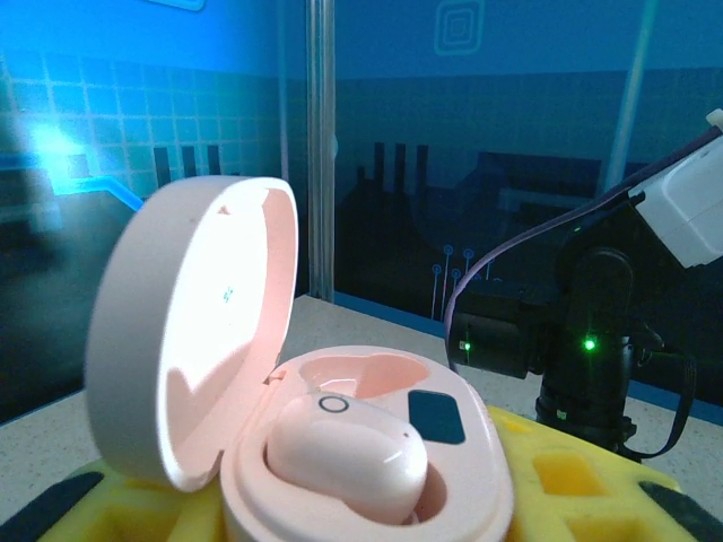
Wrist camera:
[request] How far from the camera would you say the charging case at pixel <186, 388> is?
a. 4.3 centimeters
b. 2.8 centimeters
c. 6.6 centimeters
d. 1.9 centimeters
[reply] c. 6.6 centimeters
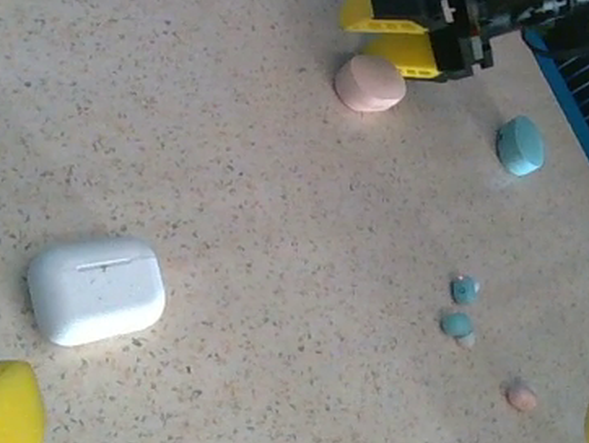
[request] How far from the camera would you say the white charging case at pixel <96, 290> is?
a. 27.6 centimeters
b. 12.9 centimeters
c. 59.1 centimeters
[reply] a. 27.6 centimeters
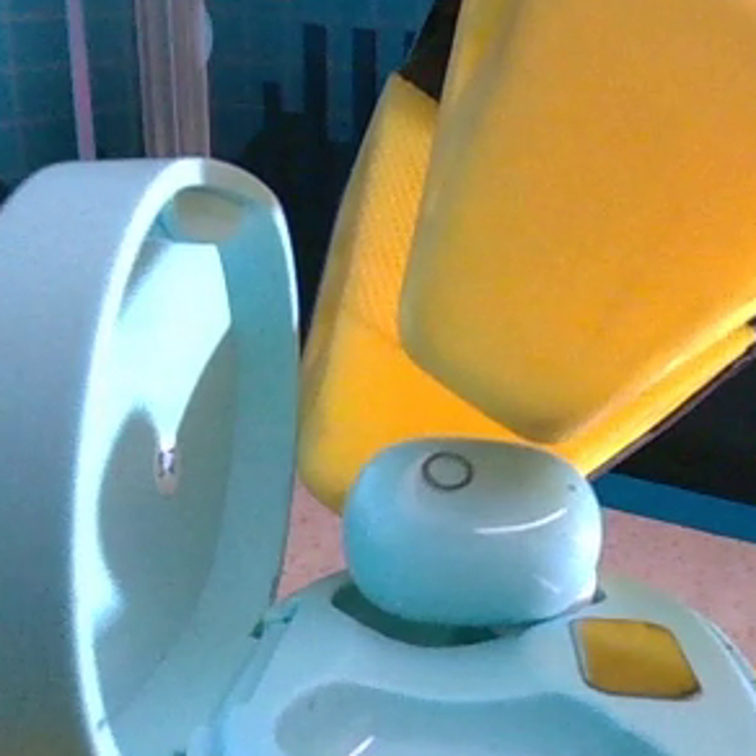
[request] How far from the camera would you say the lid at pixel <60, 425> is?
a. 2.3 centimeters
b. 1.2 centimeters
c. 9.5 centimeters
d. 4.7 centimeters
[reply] d. 4.7 centimeters
